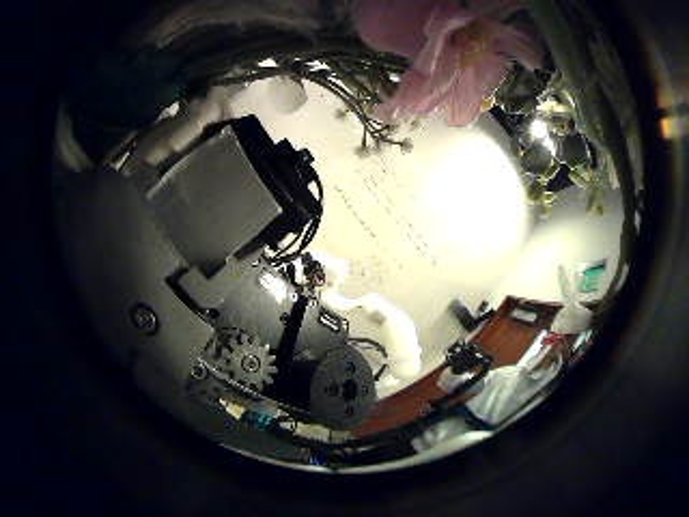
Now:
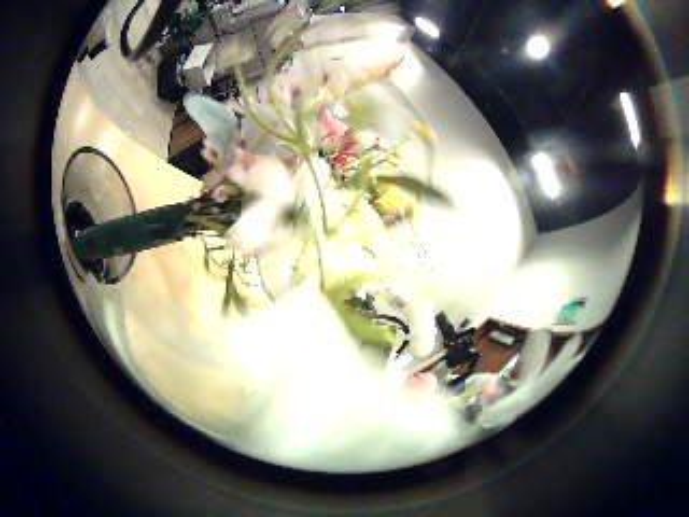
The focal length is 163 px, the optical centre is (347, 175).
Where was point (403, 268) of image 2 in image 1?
[402, 264]
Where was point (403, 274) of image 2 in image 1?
[403, 270]
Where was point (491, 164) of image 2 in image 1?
[480, 135]
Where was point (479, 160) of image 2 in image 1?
[465, 133]
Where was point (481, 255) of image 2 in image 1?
[486, 234]
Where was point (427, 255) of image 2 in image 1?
[426, 245]
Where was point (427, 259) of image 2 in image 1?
[426, 250]
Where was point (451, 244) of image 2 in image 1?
[450, 229]
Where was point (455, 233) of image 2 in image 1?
[453, 216]
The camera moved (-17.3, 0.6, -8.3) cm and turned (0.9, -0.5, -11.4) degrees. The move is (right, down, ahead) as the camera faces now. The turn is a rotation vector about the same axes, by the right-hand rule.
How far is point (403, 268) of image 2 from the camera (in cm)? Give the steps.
In image 1: (402, 264)
Lens distortion: too large to triangulate
Depth by eye ≈ 116.5 cm
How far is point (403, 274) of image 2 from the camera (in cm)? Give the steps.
In image 1: (403, 270)
Lens distortion: too large to triangulate
Depth by eye ≈ 114.7 cm
